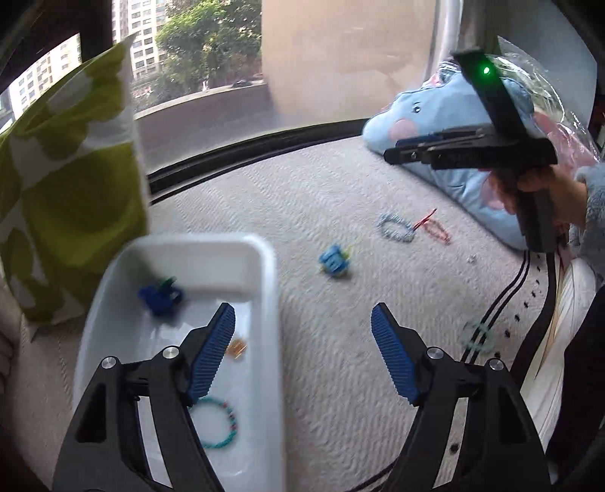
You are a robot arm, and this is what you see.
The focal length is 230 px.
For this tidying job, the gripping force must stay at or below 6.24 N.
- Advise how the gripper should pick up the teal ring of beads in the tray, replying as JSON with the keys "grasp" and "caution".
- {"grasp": "pinch one side of the bead ring between the fingertips and lift straight up", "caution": "close gently and avoid catching the tray wall or stretching the ring"}
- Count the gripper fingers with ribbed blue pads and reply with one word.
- Two
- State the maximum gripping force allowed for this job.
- 6.24 N
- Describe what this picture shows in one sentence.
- A gripper hovers over a pale window seat with small trinkets, a white tray and cushions on it, while a hand on the right holds a black device.
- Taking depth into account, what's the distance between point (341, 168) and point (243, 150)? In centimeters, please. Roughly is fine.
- around 23 cm
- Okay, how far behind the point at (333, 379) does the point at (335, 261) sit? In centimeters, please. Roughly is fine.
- around 8 cm
